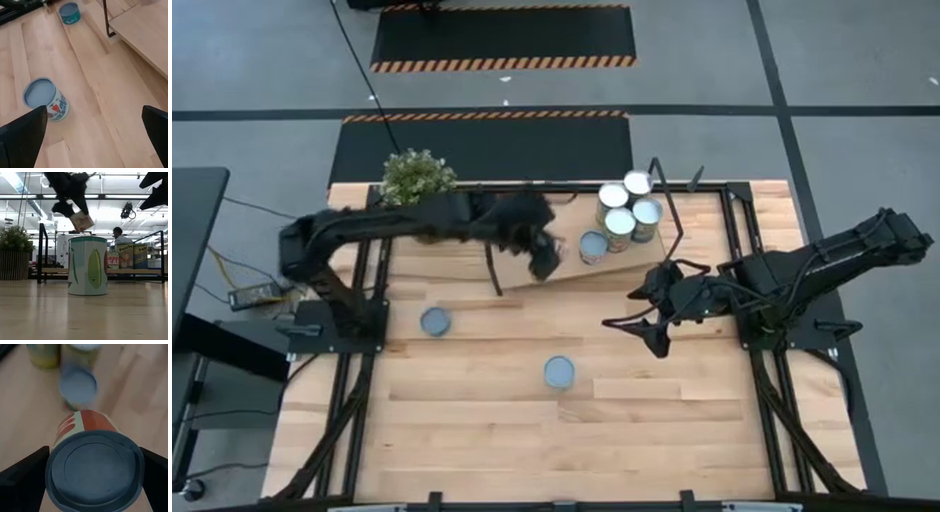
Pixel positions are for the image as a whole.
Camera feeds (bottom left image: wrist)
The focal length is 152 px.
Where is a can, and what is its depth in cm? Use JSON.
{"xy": [92, 462], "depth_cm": 9.4}
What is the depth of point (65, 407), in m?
0.290
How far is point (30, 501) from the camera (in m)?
0.071
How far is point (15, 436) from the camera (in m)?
0.263
